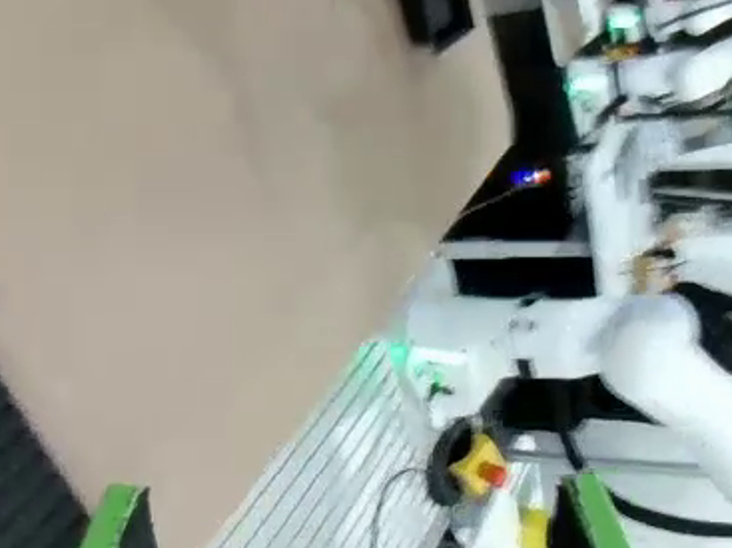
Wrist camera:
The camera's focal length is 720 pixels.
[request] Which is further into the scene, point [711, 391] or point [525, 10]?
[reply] The more distant is point [525, 10].
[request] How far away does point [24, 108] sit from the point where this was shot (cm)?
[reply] 36.3 cm or so.
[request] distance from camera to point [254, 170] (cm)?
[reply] Roughly 53.6 cm.
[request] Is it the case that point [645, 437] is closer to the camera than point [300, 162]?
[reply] no
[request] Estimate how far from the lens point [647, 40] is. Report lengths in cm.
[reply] Roughly 236.0 cm from the viewpoint.
